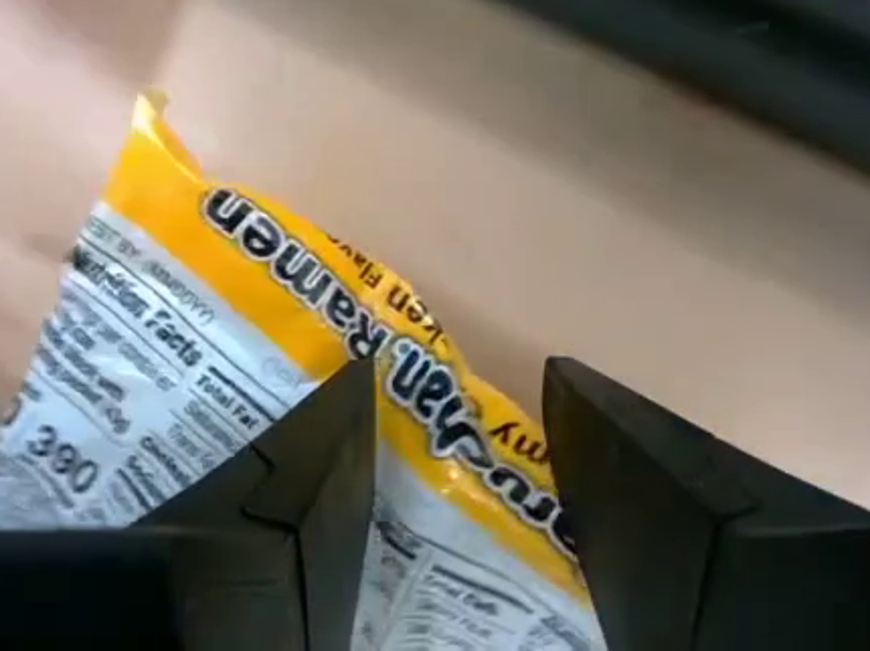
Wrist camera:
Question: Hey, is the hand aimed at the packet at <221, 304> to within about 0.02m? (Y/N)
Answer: N

